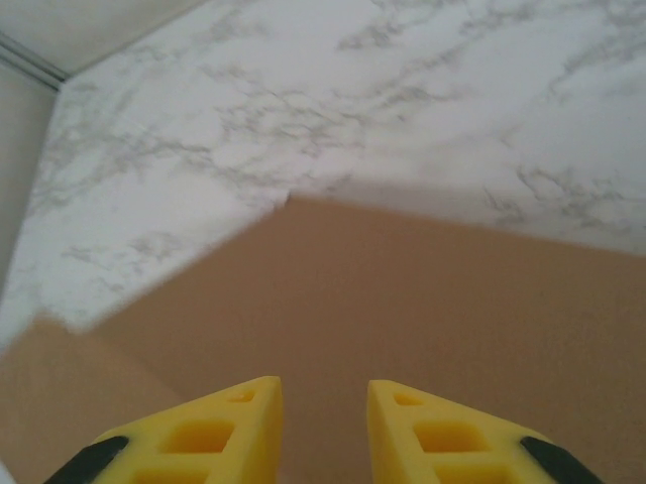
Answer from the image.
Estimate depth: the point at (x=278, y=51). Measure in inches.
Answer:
16.5 in, roughly.
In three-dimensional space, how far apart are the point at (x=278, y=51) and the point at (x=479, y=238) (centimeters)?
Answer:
I get 34.4 cm.
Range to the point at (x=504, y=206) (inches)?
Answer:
Around 10.2 in.
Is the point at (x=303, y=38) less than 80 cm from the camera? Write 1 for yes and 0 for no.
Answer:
1
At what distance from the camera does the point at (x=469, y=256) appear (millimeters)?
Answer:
The camera is 159 mm from the point at (x=469, y=256).
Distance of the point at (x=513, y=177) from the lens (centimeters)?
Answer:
26.2 cm from the camera.
